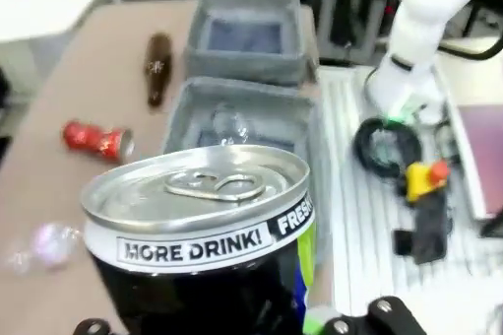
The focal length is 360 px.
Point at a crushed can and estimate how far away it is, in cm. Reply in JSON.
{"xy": [97, 138], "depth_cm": 55.9}
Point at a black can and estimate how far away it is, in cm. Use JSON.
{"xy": [206, 240], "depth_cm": 8.4}
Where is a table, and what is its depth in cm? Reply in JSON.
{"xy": [29, 300], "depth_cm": 45.1}
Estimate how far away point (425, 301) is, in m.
0.588
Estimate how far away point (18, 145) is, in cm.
60.3
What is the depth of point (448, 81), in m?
0.819
